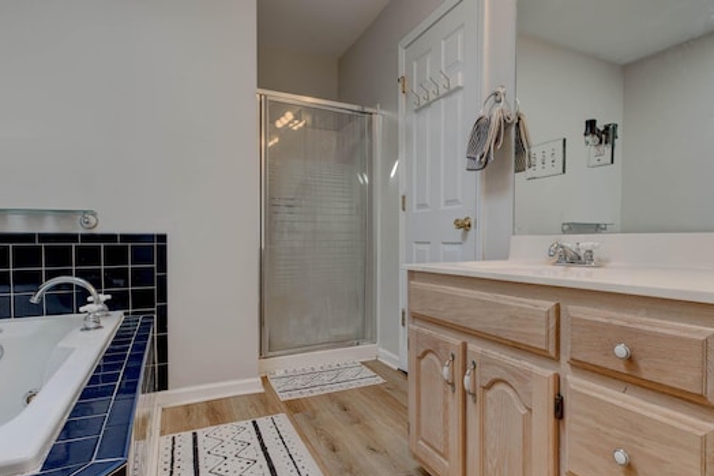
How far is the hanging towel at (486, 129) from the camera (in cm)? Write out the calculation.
Edges: (505, 89), (467, 170)
True size: about 39.6 cm
Size in the image = sqrt((505 - 467)^2 + (170 - 89)^2) = 89 px
Focal length: about 430 px
Depth = focal length * true size / size in the image = 430 * 39.6 / 89 = 191.3 cm
